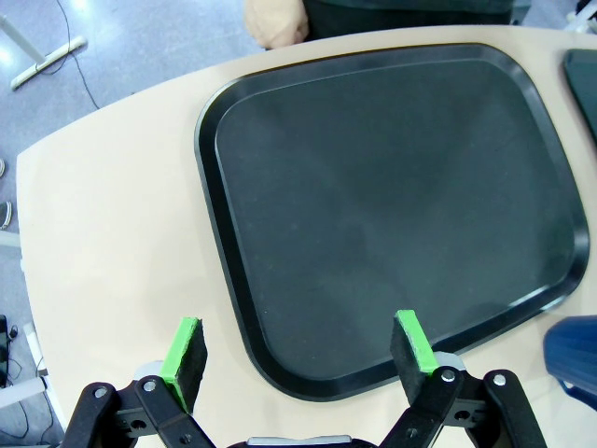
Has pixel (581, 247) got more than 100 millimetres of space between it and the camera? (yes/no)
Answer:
Yes
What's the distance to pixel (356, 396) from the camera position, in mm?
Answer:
239 millimetres from the camera.
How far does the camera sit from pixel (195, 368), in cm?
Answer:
12.4 centimetres from the camera.
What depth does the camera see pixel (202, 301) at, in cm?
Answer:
About 24.6 centimetres from the camera.
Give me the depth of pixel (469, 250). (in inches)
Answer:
Looks like 10.0 inches.
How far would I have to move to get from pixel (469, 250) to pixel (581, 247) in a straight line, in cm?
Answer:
That's roughly 14.4 centimetres.
